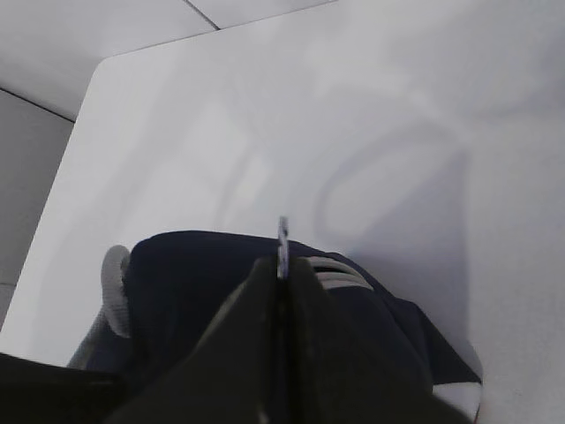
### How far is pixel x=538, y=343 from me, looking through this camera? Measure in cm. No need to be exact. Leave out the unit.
26

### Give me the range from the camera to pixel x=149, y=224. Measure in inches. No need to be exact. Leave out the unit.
20

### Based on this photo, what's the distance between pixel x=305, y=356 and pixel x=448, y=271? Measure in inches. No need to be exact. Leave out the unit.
10

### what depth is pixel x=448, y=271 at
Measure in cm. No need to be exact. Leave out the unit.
30

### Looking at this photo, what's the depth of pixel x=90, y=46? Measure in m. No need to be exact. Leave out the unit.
0.68

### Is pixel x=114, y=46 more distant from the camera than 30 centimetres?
Yep

